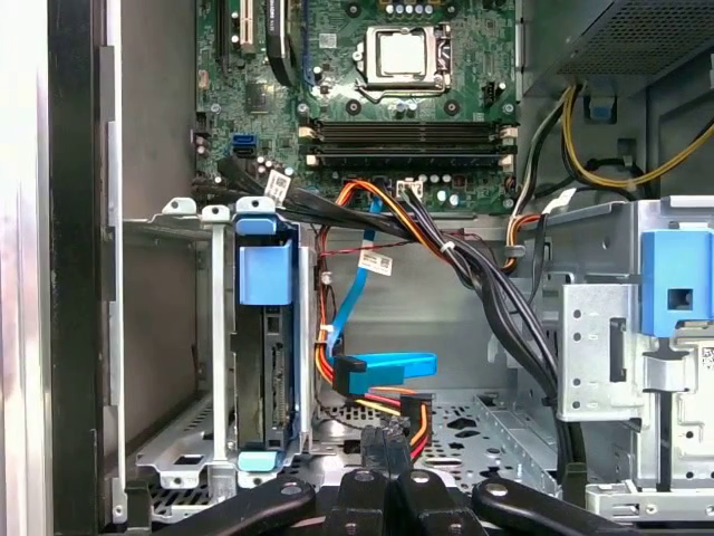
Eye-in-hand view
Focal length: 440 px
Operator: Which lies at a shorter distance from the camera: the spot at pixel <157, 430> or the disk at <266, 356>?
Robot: the disk at <266, 356>
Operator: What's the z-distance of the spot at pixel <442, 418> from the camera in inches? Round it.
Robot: 13 inches
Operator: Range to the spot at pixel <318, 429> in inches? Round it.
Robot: 11 inches
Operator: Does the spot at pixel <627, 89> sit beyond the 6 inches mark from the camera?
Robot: yes
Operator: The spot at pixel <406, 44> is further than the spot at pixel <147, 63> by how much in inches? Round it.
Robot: 3 inches
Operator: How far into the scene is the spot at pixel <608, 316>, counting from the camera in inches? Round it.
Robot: 8 inches
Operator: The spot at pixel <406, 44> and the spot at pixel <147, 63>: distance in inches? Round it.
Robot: 7 inches
